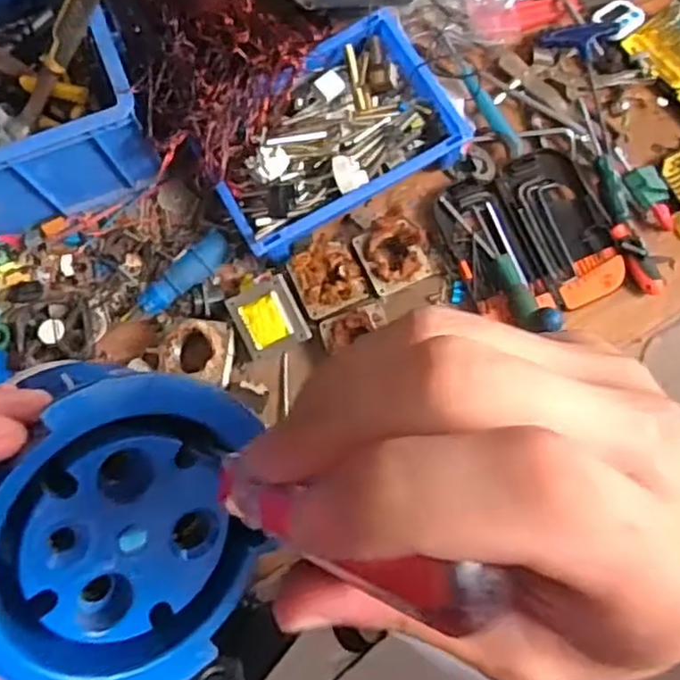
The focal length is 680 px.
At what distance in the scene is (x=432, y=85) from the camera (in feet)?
2.756

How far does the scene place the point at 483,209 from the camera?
891 millimetres

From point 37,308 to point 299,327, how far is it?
32.9cm

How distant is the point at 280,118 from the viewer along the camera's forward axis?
860 mm

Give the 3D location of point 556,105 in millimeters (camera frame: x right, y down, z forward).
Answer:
(313, -339, 926)

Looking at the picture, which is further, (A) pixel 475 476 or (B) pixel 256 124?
(B) pixel 256 124

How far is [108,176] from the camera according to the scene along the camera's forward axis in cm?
85.8

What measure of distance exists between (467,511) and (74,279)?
0.882 metres

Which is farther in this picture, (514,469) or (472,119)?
(472,119)

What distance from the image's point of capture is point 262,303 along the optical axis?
0.820 metres

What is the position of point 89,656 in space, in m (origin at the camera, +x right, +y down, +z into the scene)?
(-0.067, 0.084, 0.206)

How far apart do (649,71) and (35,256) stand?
0.883 meters

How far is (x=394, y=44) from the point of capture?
86.1cm

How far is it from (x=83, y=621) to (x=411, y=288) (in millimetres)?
714

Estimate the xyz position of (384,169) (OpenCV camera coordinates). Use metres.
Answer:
(0.059, -0.224, 0.858)

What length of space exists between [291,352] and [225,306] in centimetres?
10.0

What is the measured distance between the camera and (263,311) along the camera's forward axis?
2.691 feet

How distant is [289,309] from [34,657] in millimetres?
652

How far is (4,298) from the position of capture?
0.892 meters

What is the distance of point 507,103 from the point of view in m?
0.935

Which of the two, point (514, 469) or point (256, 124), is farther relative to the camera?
point (256, 124)
